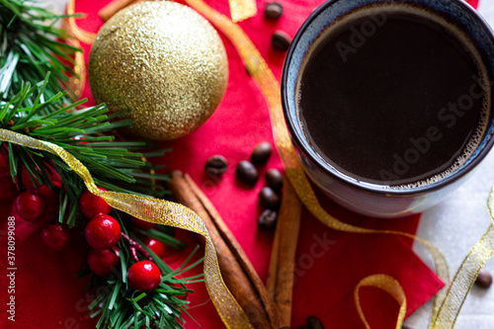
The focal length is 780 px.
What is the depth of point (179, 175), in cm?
34.9
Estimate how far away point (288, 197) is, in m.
0.345
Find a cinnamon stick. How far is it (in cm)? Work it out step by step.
Position in the image: (228, 256)
Edges: (175, 171), (274, 327)
Size in pixels = sqrt((274 - 175)**2 + (327 - 171)**2) = 185 px
True size ~ 8.0 cm
Distance from the camera = focal length * true size / size in pixels = 780 * 8.0 / 185 = 33.7 cm
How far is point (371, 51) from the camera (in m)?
0.314
